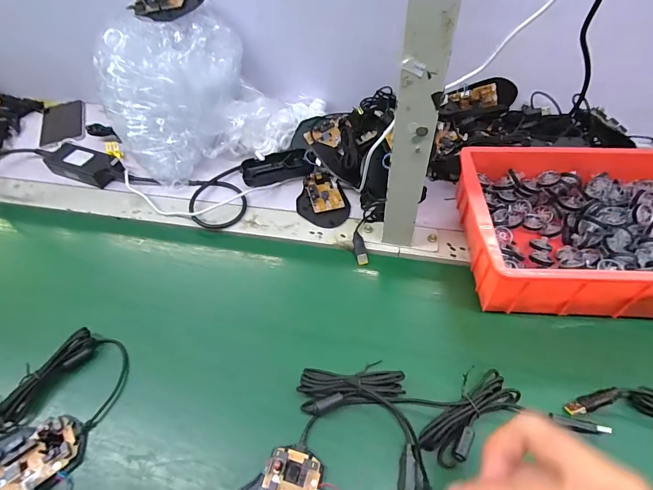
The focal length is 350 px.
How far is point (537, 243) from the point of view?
1.410ft

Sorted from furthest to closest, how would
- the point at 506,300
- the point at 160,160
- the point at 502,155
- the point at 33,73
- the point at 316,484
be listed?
the point at 33,73, the point at 160,160, the point at 502,155, the point at 506,300, the point at 316,484

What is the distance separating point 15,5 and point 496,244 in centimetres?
103.3

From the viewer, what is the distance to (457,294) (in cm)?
43.8

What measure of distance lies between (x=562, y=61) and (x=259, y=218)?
0.487 m

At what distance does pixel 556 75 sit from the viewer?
0.508 meters

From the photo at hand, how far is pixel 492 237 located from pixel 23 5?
1.034m

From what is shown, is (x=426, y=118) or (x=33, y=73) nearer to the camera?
(x=426, y=118)

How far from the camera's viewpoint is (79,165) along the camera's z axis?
1.771ft

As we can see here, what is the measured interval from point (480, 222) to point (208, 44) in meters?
0.429

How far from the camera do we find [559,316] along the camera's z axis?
390 mm

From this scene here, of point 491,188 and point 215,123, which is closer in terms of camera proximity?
point 491,188

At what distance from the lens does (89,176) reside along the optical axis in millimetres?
542

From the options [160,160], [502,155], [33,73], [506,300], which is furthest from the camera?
[33,73]

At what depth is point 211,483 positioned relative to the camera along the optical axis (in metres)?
0.308

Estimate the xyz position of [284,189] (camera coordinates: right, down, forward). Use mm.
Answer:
(-63, -85, 530)

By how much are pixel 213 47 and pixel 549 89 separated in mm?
495

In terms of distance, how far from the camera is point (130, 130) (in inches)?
19.56

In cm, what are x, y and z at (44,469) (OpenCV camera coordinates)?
(-24.3, 19.3, 31.0)

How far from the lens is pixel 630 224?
409 mm

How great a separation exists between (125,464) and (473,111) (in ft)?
2.023

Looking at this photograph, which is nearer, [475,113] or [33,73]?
[475,113]

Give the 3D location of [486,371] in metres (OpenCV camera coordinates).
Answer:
(0.152, 0.119, 0.336)
